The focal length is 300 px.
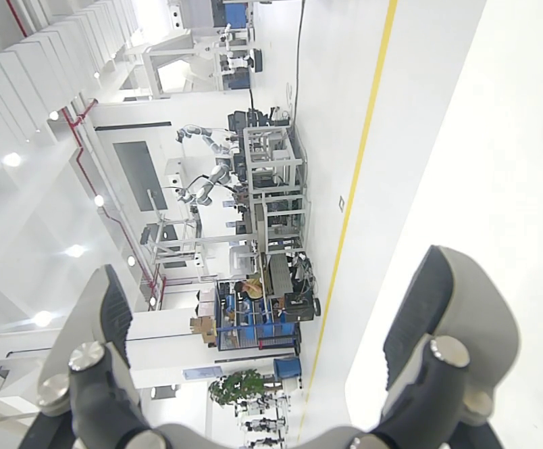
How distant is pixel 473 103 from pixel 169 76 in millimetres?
7751

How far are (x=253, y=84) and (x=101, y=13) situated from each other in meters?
3.173

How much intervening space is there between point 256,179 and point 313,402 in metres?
3.770

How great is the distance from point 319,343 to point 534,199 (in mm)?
4361

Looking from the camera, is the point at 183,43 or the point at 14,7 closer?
the point at 14,7

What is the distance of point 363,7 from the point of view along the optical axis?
85.07 inches

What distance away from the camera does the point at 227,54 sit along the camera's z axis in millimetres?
6847

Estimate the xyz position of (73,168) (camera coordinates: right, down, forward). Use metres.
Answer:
(-4.158, -1.150, 6.239)

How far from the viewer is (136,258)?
24.608 feet

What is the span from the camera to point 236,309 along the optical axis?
220.68 inches

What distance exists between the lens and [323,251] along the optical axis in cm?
367.1

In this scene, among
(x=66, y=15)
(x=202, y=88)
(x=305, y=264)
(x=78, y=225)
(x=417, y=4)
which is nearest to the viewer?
(x=417, y=4)

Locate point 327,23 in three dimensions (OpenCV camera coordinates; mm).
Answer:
(503, -1829, 2930)

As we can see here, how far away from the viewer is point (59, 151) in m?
5.592

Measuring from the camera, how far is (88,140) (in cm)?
640.1

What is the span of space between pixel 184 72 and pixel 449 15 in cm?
666.7

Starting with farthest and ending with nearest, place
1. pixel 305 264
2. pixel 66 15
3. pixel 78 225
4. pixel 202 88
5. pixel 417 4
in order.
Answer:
1. pixel 202 88
2. pixel 78 225
3. pixel 66 15
4. pixel 305 264
5. pixel 417 4

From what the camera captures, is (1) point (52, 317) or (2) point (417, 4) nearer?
(2) point (417, 4)

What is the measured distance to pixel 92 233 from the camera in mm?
6512

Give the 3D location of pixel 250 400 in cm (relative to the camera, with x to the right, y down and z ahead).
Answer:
(-47.8, 401.6, 649.9)

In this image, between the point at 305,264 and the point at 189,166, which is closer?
the point at 305,264

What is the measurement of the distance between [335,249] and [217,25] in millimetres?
5590

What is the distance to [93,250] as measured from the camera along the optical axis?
650.4 centimetres
